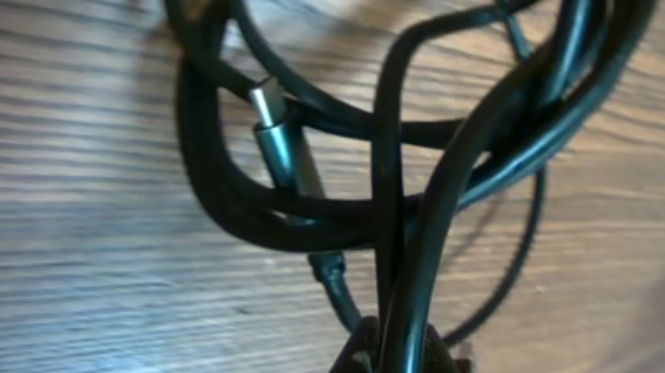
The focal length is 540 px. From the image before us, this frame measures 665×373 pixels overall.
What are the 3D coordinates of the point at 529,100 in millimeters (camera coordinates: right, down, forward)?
(36, -16, 94)

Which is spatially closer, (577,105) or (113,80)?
(577,105)

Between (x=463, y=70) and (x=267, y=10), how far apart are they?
0.08 m

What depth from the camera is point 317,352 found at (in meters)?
0.20

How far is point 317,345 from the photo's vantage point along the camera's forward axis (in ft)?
0.66

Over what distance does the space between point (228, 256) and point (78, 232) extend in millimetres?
43

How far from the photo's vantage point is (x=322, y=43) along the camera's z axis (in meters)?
0.17

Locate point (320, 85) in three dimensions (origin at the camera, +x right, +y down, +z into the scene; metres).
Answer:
(-0.003, -0.033, 0.176)

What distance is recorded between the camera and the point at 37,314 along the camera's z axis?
0.16m

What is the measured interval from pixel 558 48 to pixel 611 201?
0.604 ft

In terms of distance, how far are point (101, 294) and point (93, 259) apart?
1.1cm

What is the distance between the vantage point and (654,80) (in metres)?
0.24

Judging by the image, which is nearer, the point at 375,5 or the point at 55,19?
the point at 55,19

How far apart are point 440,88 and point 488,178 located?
4.21 inches

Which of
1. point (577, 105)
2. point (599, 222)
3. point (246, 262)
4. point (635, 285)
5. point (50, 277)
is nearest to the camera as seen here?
point (577, 105)

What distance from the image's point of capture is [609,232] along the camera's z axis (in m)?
0.25

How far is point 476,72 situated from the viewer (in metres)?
0.20

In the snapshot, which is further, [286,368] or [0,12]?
[286,368]

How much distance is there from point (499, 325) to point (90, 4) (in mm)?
198

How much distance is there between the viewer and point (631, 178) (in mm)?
249

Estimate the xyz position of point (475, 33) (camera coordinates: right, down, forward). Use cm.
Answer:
(5.3, -5.7, 19.4)

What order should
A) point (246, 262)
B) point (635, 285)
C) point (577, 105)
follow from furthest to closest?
point (635, 285) → point (246, 262) → point (577, 105)

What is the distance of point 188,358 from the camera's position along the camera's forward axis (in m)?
0.18
